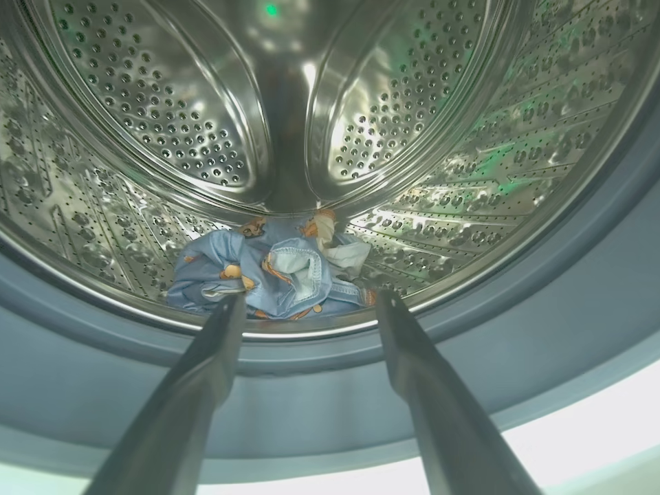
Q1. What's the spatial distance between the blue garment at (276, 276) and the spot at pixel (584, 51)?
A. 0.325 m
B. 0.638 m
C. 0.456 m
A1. A. 0.325 m

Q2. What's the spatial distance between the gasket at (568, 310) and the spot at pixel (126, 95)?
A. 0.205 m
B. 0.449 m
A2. B. 0.449 m

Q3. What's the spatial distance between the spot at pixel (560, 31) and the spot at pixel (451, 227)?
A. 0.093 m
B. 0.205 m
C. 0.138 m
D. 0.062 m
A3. B. 0.205 m

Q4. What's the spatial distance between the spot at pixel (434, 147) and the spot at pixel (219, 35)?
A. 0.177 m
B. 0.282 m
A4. B. 0.282 m

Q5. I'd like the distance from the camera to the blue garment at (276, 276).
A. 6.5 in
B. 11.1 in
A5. B. 11.1 in

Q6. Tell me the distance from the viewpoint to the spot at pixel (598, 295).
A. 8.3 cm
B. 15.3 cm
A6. B. 15.3 cm

